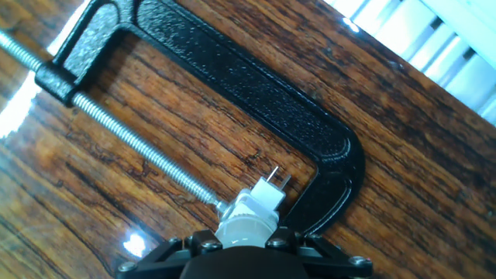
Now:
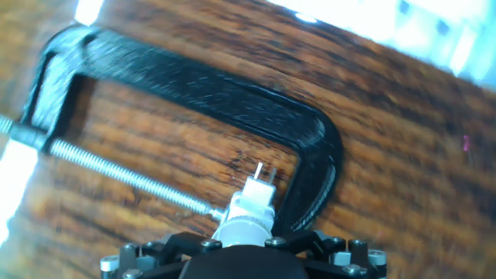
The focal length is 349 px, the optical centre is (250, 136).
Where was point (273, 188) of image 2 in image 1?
[282, 194]
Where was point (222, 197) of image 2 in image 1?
[230, 190]
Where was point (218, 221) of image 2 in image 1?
[220, 213]
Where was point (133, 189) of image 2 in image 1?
[144, 161]
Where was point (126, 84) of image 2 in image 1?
[167, 52]
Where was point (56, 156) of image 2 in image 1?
[76, 108]
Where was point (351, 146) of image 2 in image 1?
[372, 173]
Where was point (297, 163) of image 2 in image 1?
[314, 176]
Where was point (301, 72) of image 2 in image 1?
[343, 87]
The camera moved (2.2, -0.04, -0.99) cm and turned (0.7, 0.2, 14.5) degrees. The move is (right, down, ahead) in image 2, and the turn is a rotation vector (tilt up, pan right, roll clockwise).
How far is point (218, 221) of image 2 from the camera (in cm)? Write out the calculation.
Same point in image 1: (220, 213)
Lens distortion: small
Corrected for the turn = (220, 213) rotated by (-0.7, -0.2, -14.5) degrees = (240, 223)
Parallax in x = 240 − 218 = 22 px
Pixels from centre = 240 − 250 = -10 px
Depth = (focal length × move right − pixels from centre × move ahead) ÷ parallax = (349 × 2.2 − (-10) × (-0.99)) ÷ 22 = (767.8 − 9.9) ÷ 22 = 757.9 ÷ 22 = 34.4 cm
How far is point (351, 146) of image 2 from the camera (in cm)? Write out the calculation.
Same point in image 1: (372, 173)
Lens distortion: small
Corrected for the turn = (372, 173) rotated by (-0.7, -0.2, -14.5) degrees = (377, 146)
Parallax in x = 377 − 351 = 26 px
Pixels from centre = 377 − 250 = 127 px
Depth = (focal length × move right − pixels from centre × move ahead) ÷ parallax = (349 × 2.2 − 127 × (-0.99)) ÷ 26 = (767.8 − (-125.73)) ÷ 26 = 893.53 ÷ 26 = 34.4 cm
